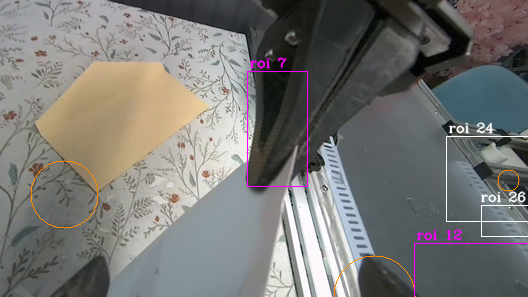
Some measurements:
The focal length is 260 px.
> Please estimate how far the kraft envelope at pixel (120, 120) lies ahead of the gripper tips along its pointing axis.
289 mm.
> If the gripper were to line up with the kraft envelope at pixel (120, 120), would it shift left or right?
Going by the photo, left.
